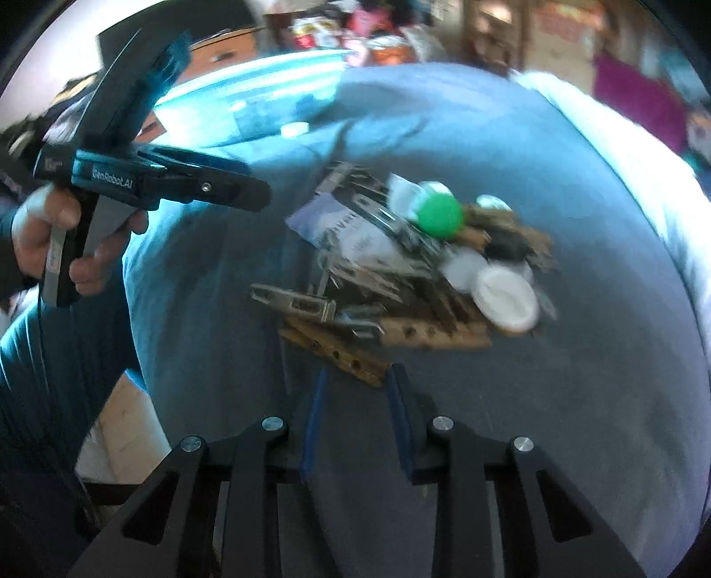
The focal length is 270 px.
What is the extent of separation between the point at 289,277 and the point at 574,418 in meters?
0.216

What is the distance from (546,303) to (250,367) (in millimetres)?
210

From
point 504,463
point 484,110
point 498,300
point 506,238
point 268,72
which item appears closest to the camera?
point 504,463

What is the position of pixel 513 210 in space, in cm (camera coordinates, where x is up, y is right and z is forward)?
(9.0, 15.9, 22.9)

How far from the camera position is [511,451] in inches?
2.45

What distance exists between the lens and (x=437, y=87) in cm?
55.3

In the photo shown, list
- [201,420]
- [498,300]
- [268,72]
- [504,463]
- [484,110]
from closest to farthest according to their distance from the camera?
[504,463]
[201,420]
[498,300]
[268,72]
[484,110]

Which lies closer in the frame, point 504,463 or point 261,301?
point 504,463

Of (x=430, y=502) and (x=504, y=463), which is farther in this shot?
(x=430, y=502)

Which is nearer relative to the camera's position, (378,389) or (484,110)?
(378,389)

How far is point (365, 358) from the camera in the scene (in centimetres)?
15.1

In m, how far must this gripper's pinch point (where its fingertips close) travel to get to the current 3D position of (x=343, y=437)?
0.036

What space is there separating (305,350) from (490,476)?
124 millimetres

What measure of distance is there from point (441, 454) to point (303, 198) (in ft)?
0.768

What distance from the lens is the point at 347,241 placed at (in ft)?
0.663

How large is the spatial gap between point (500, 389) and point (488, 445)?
3.19 inches

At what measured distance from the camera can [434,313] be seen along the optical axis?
0.529 ft

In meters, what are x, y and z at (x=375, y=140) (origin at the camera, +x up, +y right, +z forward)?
(0.213, 0.029, 0.320)

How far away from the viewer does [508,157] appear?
0.298 meters

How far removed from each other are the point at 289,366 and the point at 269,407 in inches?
1.08

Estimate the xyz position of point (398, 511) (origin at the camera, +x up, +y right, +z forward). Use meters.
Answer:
(-0.105, 0.022, 0.105)

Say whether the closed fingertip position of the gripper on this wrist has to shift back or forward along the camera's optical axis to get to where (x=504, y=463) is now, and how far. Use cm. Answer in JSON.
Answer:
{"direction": "back", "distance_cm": 6.8}

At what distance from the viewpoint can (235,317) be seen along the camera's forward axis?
0.579 ft

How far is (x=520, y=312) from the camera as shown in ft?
0.504

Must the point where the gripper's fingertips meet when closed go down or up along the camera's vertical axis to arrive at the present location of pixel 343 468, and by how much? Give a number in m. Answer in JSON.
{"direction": "down", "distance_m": 0.050}

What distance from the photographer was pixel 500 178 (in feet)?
0.864

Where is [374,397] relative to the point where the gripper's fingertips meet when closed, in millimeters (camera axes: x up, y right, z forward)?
(-16, 10, 14)
